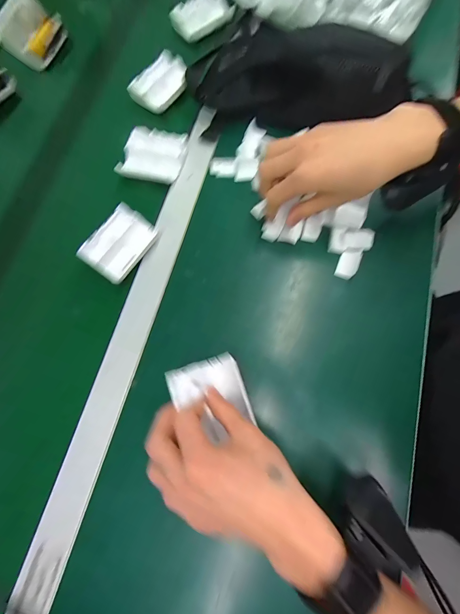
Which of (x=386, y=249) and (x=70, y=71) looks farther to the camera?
(x=70, y=71)

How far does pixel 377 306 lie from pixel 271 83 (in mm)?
320

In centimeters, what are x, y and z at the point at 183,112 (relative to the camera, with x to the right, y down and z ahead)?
(-6.7, -28.6, 41.4)

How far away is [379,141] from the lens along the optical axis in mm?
245

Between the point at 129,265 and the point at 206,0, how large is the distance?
453 mm

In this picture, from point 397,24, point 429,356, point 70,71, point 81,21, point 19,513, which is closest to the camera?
point 429,356

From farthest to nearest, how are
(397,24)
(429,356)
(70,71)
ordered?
(70,71), (397,24), (429,356)

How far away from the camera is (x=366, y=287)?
1.305 ft

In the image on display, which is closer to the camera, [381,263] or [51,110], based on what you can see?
[381,263]

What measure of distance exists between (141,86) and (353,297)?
42.9 cm

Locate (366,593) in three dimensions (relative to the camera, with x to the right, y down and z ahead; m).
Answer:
(0.091, 0.191, 0.193)

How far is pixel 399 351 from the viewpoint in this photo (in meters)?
0.385

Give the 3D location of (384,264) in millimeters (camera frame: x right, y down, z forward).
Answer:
(208, -57, 377)

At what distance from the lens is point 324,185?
27.0 centimetres

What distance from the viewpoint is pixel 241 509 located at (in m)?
0.208

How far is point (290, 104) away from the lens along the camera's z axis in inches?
14.39

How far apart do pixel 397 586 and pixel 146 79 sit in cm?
62.6

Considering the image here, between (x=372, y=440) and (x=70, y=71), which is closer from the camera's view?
(x=372, y=440)

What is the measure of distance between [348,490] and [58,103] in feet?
2.971

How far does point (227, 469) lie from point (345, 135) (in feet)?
0.983

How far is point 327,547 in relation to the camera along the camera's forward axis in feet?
0.654

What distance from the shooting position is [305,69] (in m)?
0.331

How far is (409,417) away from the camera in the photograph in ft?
1.182
